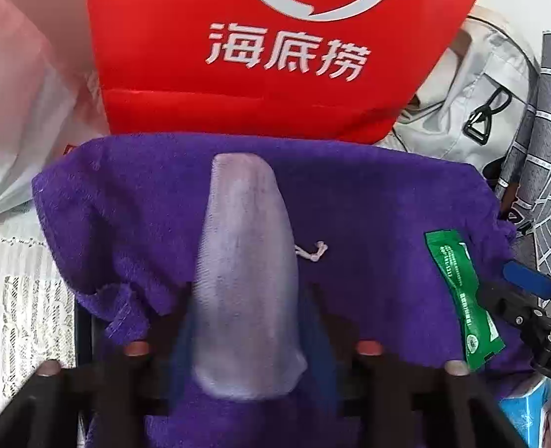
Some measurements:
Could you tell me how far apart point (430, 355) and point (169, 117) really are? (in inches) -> 9.7
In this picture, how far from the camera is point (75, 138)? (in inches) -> 6.8
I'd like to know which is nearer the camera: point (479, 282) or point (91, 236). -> point (91, 236)
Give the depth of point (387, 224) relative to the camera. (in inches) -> 8.9
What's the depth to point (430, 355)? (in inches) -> 7.3
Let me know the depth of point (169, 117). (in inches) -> 7.1
